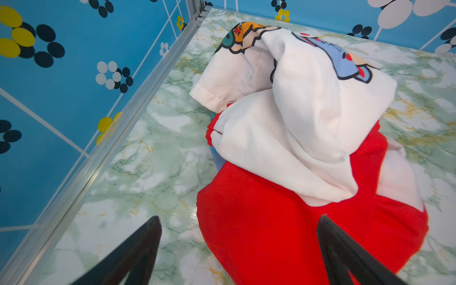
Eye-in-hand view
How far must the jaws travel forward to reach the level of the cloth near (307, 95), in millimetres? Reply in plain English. Something like 81 mm.
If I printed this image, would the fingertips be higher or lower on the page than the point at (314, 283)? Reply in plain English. The fingertips are higher in the image.
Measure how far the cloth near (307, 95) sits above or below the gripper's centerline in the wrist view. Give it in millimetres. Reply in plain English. 51 mm up relative to the gripper axis.
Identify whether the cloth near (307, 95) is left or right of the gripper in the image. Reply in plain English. For the cloth near (307, 95), it's right.
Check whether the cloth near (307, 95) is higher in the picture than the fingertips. Yes.
